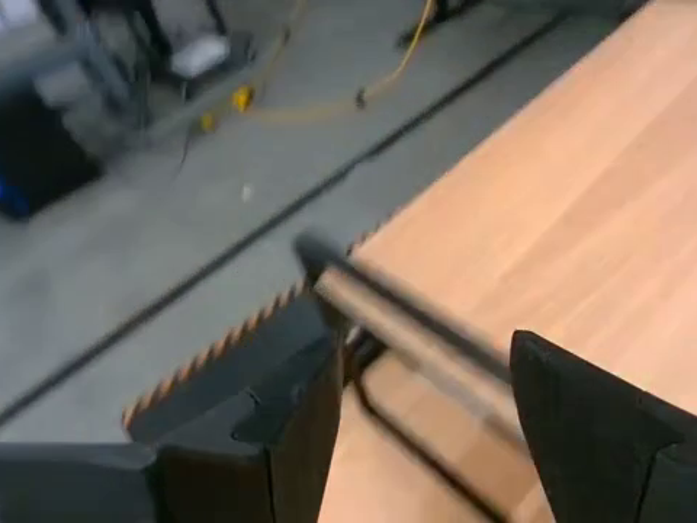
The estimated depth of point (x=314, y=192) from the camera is 2.00 metres.
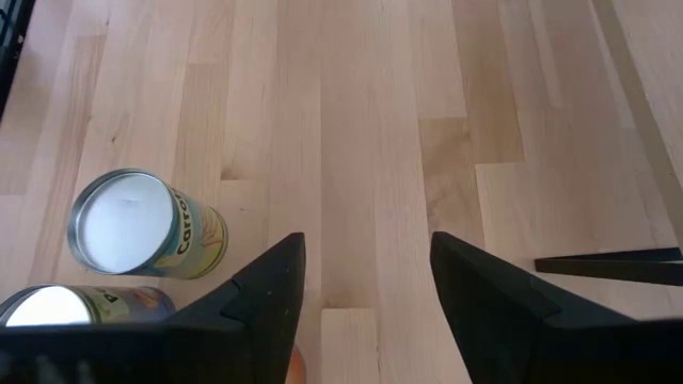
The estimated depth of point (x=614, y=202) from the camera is 0.30 metres.
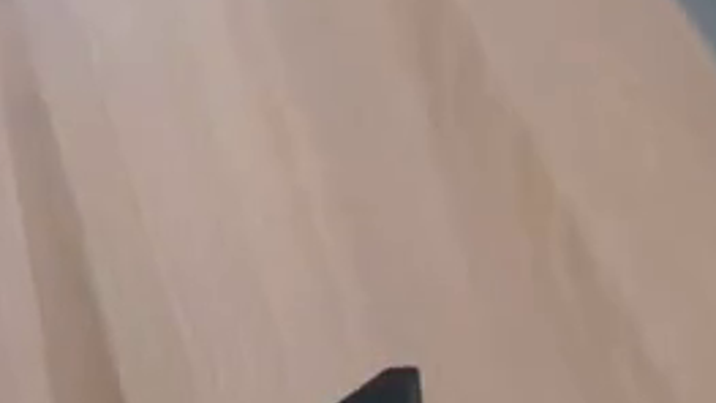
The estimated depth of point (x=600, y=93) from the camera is 0.26 metres.
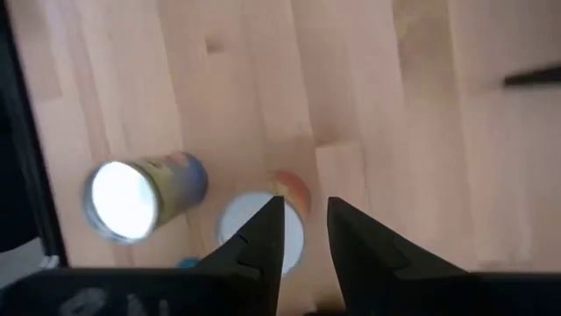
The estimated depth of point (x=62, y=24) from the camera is 0.32 metres.
